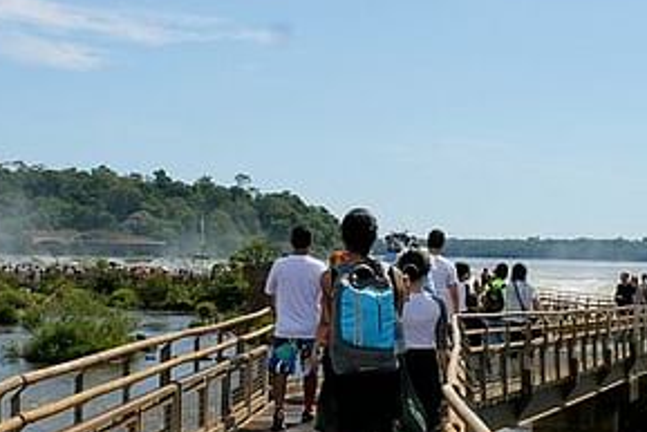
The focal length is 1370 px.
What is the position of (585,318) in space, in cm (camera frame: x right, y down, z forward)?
(502, 197, 2596)

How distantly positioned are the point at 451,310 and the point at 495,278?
9712 mm

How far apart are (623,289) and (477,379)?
655 inches

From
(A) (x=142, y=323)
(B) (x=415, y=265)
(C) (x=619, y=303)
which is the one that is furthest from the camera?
(A) (x=142, y=323)

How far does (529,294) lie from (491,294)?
906mm

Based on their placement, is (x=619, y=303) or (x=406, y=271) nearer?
(x=406, y=271)

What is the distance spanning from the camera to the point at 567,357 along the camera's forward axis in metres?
23.7

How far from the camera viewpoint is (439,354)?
10.9 meters

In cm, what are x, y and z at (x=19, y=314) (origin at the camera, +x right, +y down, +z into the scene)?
(-1656, 539, 7520)

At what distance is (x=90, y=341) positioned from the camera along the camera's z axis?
53454 mm

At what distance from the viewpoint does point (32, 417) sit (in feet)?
24.7

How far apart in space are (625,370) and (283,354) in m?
17.4

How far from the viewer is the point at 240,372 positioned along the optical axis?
15556 mm

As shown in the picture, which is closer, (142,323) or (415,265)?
(415,265)

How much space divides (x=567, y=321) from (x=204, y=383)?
13.5 meters

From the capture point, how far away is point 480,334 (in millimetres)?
19128

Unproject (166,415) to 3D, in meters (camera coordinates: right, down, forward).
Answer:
(-1.29, 1.64, 11.29)

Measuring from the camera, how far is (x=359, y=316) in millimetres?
7805

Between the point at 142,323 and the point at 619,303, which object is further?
the point at 142,323

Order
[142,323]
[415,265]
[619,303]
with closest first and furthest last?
[415,265], [619,303], [142,323]

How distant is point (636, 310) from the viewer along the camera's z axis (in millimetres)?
28782

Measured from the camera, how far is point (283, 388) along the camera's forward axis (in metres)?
13.9

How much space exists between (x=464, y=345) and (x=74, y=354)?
37.1 m
